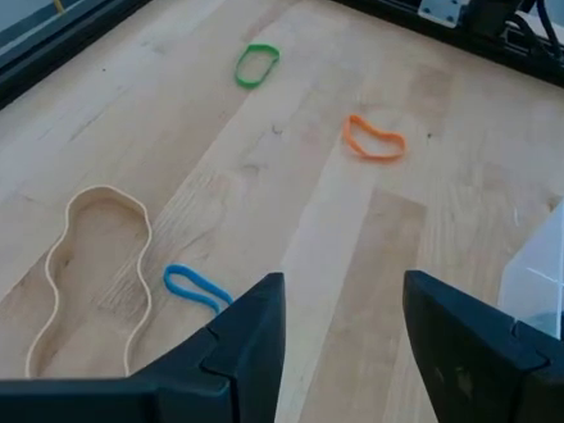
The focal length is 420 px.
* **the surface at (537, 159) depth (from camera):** 40.9 cm.
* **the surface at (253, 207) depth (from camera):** 32.2 cm.
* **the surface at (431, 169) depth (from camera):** 37.6 cm.
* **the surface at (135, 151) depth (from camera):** 33.7 cm.
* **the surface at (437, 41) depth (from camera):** 51.4 cm.
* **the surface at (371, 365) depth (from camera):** 26.2 cm.
